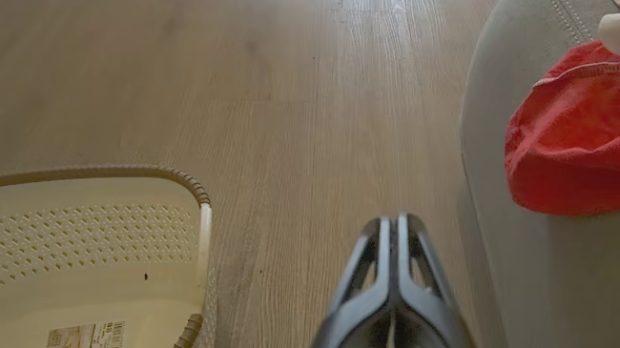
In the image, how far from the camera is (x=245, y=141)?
0.744 meters

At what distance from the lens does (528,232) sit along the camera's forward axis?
0.351 meters

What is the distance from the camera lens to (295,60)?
87.3 centimetres

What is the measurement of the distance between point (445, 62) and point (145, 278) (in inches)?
23.99

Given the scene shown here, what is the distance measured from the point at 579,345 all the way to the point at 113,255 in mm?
501

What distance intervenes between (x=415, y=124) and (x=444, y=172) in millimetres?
108

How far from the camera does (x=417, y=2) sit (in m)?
0.995

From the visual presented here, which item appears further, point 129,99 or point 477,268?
point 129,99

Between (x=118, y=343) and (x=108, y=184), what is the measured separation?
0.171m

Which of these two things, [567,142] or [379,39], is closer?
[567,142]

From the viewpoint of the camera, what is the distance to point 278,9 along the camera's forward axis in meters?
0.992

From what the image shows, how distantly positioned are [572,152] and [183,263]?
47.0cm

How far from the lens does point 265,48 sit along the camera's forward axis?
2.969 feet

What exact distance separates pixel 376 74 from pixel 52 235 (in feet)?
1.765

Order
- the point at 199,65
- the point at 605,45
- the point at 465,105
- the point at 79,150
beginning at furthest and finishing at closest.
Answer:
the point at 199,65, the point at 79,150, the point at 465,105, the point at 605,45

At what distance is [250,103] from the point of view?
80.2cm

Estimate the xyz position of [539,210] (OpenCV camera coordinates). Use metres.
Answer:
(0.153, 0.025, 0.300)

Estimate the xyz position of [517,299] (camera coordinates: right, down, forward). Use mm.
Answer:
(171, 105, 376)

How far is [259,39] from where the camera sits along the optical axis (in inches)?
36.33

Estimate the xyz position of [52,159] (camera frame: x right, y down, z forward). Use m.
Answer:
(-0.364, -0.022, 0.740)

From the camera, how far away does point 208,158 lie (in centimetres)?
72.7

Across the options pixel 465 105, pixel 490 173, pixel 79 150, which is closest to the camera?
pixel 490 173

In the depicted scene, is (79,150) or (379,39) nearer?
(79,150)
